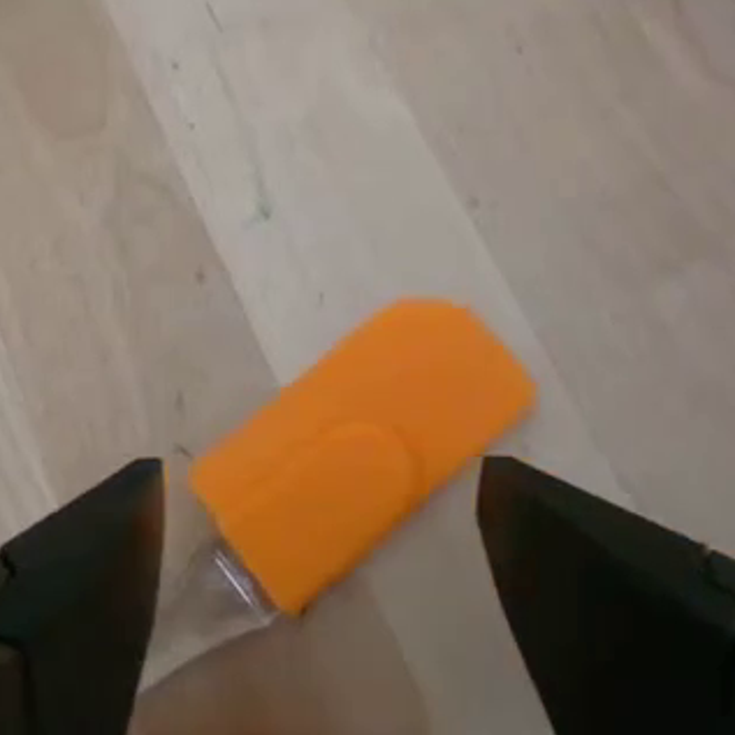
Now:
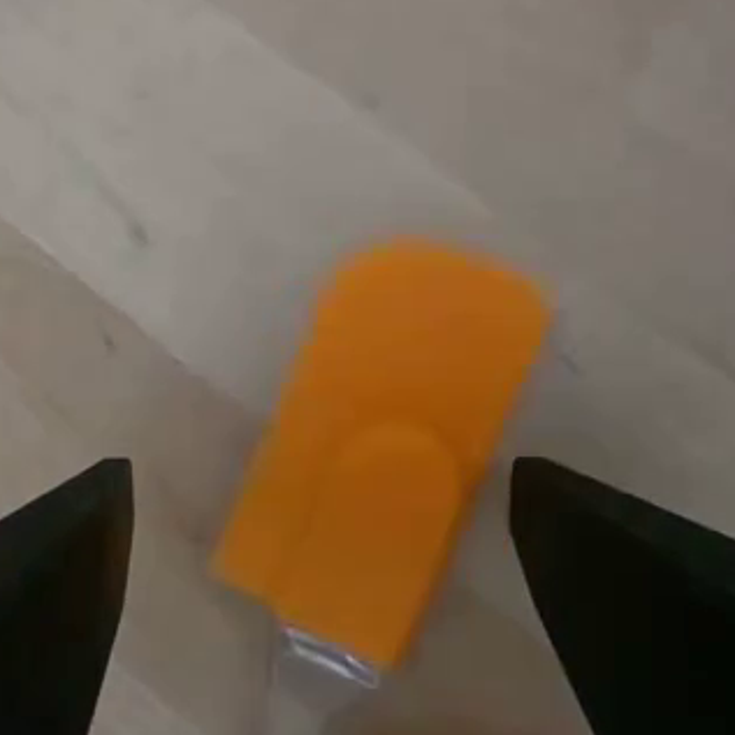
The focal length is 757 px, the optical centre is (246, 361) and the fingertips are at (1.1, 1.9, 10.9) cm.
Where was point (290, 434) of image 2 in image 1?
[290, 407]
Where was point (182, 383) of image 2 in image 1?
[237, 333]
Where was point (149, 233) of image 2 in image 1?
[272, 213]
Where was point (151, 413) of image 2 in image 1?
[202, 344]
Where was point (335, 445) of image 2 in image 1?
[326, 427]
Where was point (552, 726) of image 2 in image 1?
[381, 725]
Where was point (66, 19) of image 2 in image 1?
[293, 50]
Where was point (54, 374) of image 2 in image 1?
[146, 281]
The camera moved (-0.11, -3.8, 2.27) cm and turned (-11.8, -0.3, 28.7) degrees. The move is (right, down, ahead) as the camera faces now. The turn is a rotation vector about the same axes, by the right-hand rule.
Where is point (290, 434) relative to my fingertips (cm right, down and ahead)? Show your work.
Same point in image 1: (290, 407)
Lens distortion: small
With the camera's turn undone = (290, 407) rotated by (11.8, 0.3, -28.7) degrees = (273, 228)
Shift in y = 228 - 434 = -206 px
Pixels from centre = 228 - 361 = -133 px
Depth = (focal length * move down - pixels from centre * move ahead) / shift = (757 * (-3.8) - (-133) * 2.27) / (-206) = (-2876.6 - (-301.91)) / (-206) = -2574.69 / (-206) = 12.5 cm
Right of the camera = (x - centre x) * depth / focal length = (290 - 246) * 12.5 / 757 = 0.7 cm
Down from the camera = (y - centre y) * depth / focal length = (434 - 361) * 12.5 / 757 = 1.2 cm
Offset = (right, down, depth) - fingertips = (0.7, 1.2, 12.5) - (1.1, 1.9, 10.9) = (-0.4, -0.7, 1.6) cm
Between the fingers? no
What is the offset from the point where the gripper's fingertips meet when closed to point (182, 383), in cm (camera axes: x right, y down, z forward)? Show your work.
Same point in image 1: (237, 333)
Lens distortion: small
With the camera's turn undone = (237, 333) rotated by (11.8, 0.3, -28.7) degrees = (189, 187)
Shift in y = 187 - 383 = -196 px
Pixels from centre = 187 - 361 = -174 px
Depth = (focal length * move down - pixels from centre * move ahead) / shift = (757 * (-3.8) - (-174) * 2.27) / (-196) = (-2876.6 - (-394.98)) / (-196) = -2481.62 / (-196) = 12.7 cm
Right of the camera = (x - centre x) * depth / focal length = (182 - 246) * 12.7 / 757 = -1.1 cm
Down from the camera = (y - centre y) * depth / focal length = (383 - 361) * 12.7 / 757 = 0.4 cm
Offset = (right, down, depth) - fingertips = (-1.1, 0.4, 12.7) - (1.1, 1.9, 10.9) = (-2.2, -1.5, 1.8) cm
Between the fingers? no
